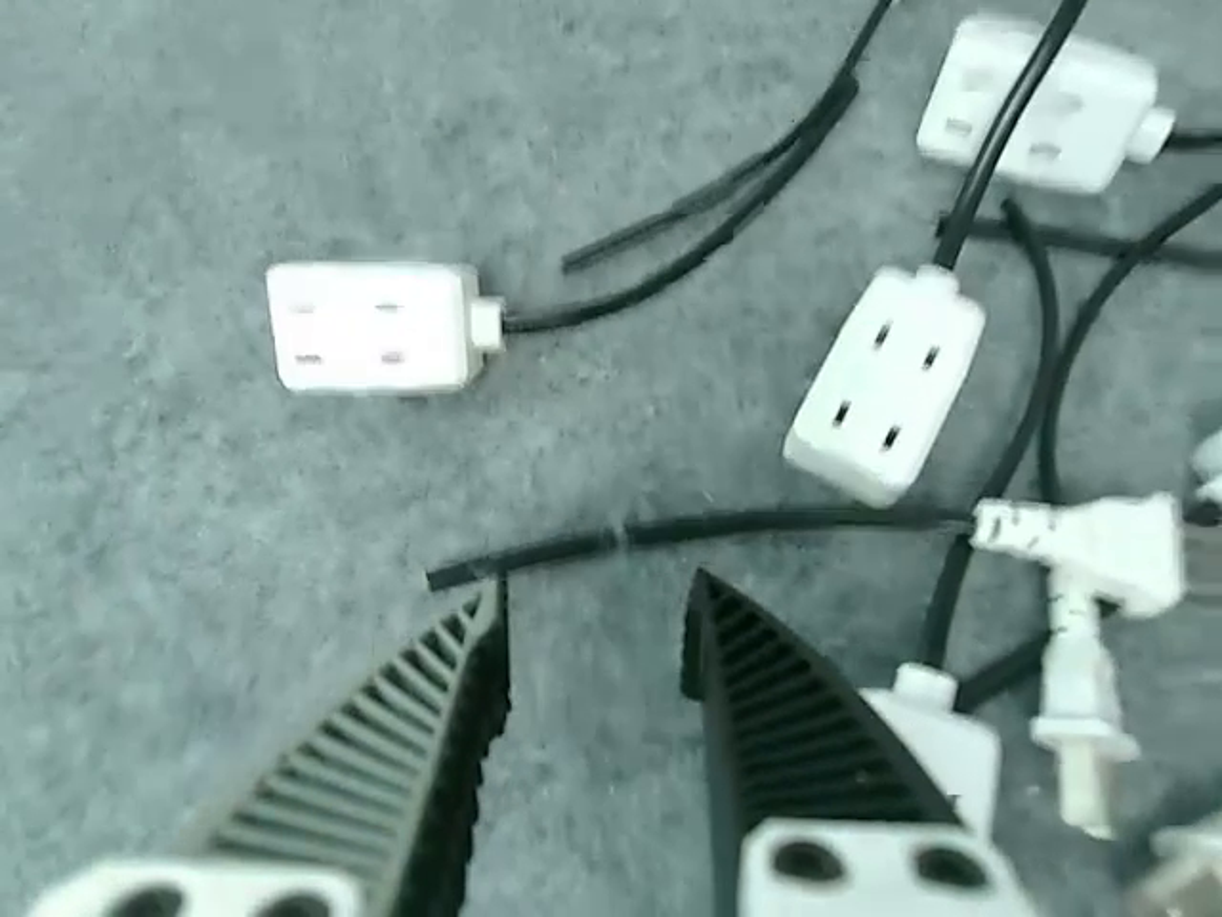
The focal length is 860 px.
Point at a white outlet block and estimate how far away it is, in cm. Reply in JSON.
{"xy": [373, 327], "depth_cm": 21.1}
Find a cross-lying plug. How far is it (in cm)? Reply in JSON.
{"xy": [1098, 545], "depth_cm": 17.9}
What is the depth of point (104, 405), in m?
0.238
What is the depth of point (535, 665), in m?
0.204
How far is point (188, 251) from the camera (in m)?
0.253
